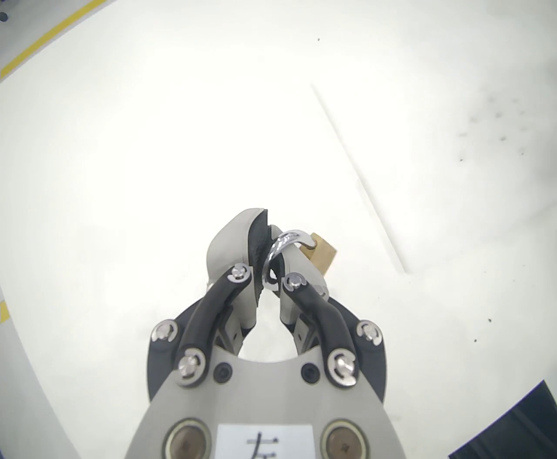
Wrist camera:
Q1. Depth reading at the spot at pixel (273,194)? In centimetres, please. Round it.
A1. The depth is 19cm.

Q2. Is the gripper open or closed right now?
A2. Mostly closed, on a metal shackle

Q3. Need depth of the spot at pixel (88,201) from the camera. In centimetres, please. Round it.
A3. Roughly 20cm.

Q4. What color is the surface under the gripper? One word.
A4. White

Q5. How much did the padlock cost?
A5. I can't tell the padlock's price from the photo.

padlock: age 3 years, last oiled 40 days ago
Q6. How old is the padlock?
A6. The padlock is 3 years old.

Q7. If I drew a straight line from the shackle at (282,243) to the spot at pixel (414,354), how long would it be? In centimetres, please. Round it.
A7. Roughly 17cm.

